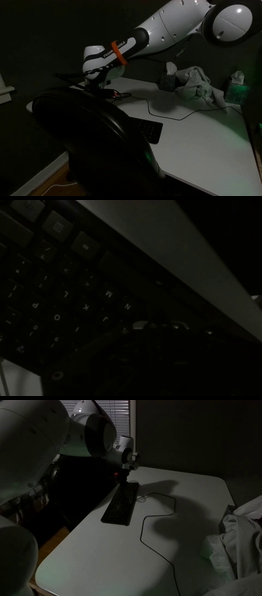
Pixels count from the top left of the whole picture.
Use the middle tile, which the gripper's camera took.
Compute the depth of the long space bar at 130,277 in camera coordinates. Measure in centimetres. 16.3 centimetres.
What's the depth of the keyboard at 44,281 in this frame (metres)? 0.148 metres.
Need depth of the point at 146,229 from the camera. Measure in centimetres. 16.8 centimetres.
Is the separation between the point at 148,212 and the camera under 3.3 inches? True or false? False.
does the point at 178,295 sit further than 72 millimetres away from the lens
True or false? True.
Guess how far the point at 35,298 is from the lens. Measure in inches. 5.9 inches.
